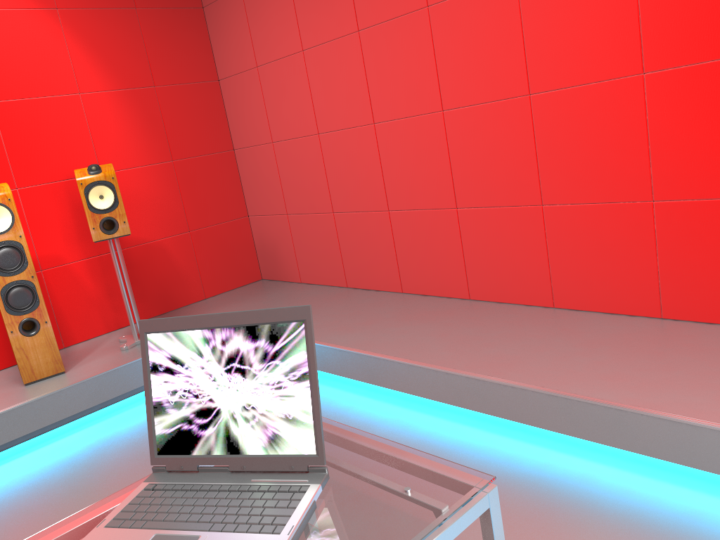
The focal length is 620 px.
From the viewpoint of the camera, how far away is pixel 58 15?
3758 mm

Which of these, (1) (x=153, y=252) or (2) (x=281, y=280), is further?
(2) (x=281, y=280)

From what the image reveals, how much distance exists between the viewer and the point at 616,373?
7.22 ft

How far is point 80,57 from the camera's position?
3.85 metres

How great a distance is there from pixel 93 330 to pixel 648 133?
11.0ft

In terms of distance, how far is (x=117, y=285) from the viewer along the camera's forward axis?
4073mm

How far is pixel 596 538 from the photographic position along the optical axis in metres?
1.78

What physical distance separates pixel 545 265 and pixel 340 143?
1.47 metres

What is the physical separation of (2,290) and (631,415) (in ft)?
9.67

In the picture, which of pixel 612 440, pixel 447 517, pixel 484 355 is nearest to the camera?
pixel 447 517

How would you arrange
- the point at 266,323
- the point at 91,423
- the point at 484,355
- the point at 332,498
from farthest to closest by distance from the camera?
1. the point at 91,423
2. the point at 484,355
3. the point at 266,323
4. the point at 332,498

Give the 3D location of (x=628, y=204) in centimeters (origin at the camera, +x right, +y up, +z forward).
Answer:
(111, 27, 258)

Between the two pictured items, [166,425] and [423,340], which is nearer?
[166,425]

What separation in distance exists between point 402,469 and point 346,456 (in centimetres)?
12

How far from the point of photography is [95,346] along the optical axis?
12.4 feet

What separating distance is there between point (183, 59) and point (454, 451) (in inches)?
130

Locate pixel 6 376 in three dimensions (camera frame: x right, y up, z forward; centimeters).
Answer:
(-198, -60, 350)

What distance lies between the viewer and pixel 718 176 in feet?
7.58

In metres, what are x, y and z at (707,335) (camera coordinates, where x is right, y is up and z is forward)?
(1.33, -0.25, 2.38)

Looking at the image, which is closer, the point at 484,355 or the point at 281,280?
the point at 484,355

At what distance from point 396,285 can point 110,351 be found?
1.71m

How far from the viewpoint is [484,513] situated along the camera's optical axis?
960 mm

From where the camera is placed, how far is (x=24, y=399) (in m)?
3.07
